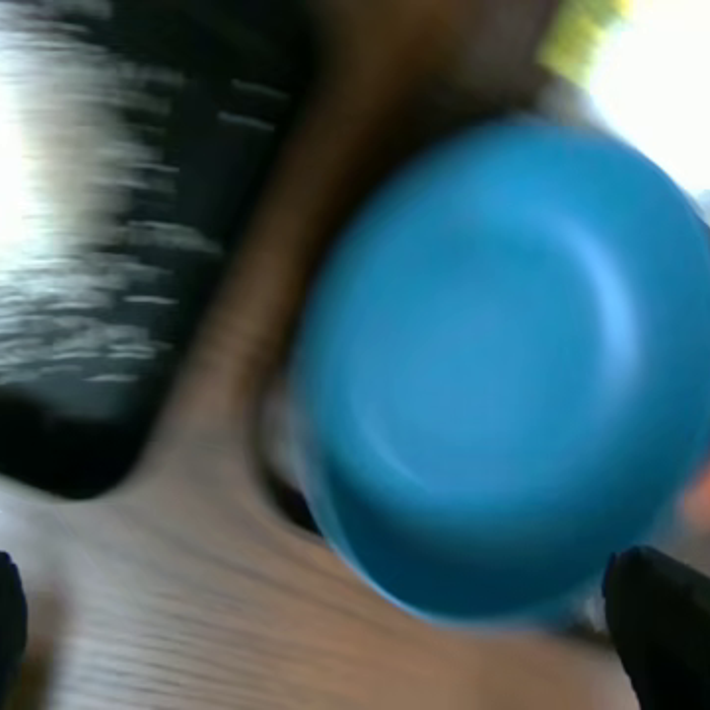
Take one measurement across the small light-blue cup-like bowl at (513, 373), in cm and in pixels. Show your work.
Real size ≈ 20.3 cm
Opposite edges: (379, 589), (640, 157)
Size in the image = sqrt((640 - 379)^2 + (589 - 157)^2) = 505 px
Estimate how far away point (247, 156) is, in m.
0.249
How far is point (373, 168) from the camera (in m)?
0.268
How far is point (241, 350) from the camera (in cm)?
26.2
